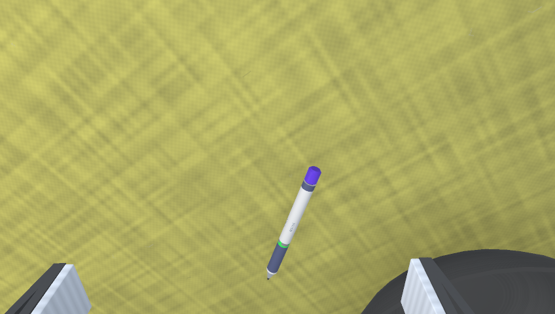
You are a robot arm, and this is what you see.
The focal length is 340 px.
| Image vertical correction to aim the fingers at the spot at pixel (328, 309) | down |
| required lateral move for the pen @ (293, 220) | right |
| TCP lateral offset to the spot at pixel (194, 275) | 5cm left |
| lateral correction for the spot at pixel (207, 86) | left |
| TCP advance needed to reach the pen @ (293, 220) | 9cm |
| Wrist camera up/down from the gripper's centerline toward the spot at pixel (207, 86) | up |
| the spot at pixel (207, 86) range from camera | 17cm |
